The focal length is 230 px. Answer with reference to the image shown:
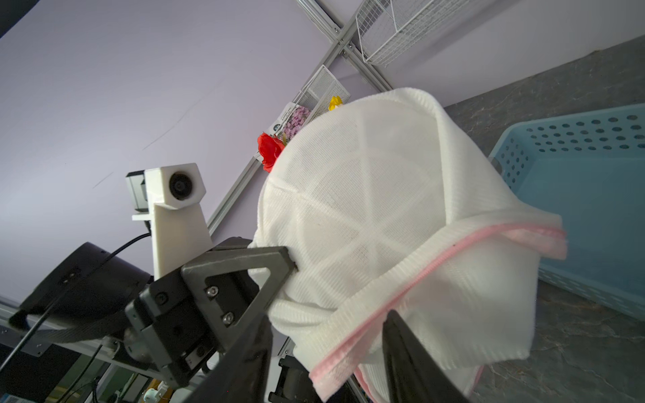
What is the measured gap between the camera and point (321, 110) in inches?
22.04

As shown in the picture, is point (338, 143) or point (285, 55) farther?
point (285, 55)

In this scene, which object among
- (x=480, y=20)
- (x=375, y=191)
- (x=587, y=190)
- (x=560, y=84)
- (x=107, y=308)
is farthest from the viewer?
(x=480, y=20)

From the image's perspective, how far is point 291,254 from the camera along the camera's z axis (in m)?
0.141

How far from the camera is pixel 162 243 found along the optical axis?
161 millimetres

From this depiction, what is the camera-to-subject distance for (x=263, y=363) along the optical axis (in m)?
0.090

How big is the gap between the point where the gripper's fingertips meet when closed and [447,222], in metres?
0.071

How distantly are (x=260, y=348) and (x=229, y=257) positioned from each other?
76mm

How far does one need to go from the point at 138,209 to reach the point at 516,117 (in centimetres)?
66.1

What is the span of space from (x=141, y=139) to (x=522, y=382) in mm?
827

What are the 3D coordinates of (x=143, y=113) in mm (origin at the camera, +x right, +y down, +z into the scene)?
(-452, -192, 563)

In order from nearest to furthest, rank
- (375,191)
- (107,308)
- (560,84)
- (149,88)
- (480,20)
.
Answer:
(375,191)
(107,308)
(560,84)
(480,20)
(149,88)

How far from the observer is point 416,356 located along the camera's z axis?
0.228 ft

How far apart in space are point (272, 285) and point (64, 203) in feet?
2.215

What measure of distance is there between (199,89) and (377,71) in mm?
571

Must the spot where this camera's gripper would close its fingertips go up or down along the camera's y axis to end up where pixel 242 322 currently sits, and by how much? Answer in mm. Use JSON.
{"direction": "down", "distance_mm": 26}

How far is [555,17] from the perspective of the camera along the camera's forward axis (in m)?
0.415

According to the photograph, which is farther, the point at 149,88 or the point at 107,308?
the point at 149,88

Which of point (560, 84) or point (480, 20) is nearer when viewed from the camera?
point (560, 84)

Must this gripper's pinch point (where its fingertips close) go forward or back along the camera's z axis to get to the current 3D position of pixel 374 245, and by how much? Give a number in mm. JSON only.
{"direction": "forward", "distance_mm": 28}

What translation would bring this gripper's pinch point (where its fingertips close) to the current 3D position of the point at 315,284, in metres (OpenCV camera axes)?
(-0.005, -0.002, 0.039)

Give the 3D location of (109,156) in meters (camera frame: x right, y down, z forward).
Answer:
(-0.515, -0.087, 0.541)

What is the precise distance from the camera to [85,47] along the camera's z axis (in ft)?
1.710

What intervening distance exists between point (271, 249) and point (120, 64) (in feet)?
2.276

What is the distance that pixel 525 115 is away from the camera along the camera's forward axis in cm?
47.4

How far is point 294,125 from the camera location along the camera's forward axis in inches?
23.99

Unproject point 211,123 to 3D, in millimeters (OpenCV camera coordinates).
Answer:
(-309, -185, 618)
